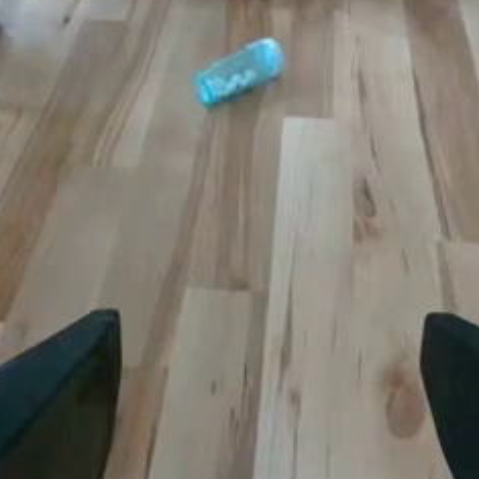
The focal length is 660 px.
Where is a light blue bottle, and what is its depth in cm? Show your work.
Location: (245, 70)
Edges: (198, 93), (282, 51)
Span in the image = sqrt((282 - 198)^2 + (93 - 51)^2) = 94 px
Actual span: about 6.6 cm
Distance = focal length * actual span / span in the image = 660 * 6.6 / 94 = 46.3 cm
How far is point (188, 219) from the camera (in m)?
0.381
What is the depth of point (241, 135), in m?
0.428
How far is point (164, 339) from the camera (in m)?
0.327
